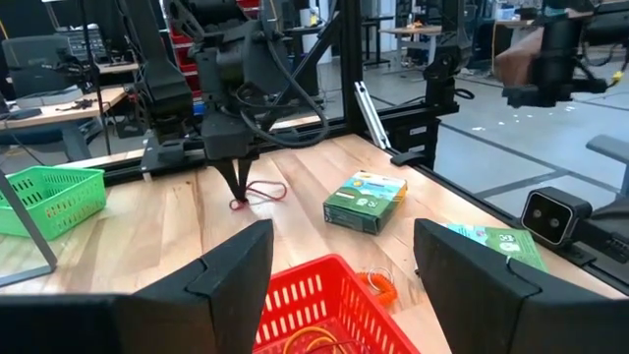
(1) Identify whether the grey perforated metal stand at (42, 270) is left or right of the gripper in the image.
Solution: Left
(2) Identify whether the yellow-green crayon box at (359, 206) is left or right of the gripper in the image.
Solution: Right
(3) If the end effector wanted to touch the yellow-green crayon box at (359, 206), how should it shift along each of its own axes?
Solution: Right by 0.039 metres, down by 0.103 metres, forward by 0.246 metres
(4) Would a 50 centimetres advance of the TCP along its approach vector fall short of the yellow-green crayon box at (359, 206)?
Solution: No
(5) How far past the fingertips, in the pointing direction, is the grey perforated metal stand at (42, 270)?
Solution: 0.204 metres
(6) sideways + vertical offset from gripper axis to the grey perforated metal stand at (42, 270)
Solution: Left by 0.324 metres, down by 0.165 metres
